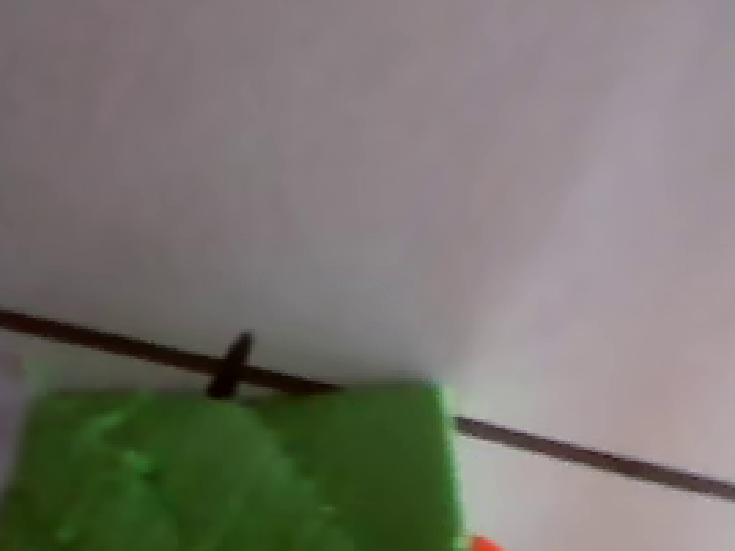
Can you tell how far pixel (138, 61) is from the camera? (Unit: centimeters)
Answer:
6.0 cm
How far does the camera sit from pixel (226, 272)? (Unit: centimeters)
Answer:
6.9 cm
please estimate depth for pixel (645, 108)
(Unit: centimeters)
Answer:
6.2 cm
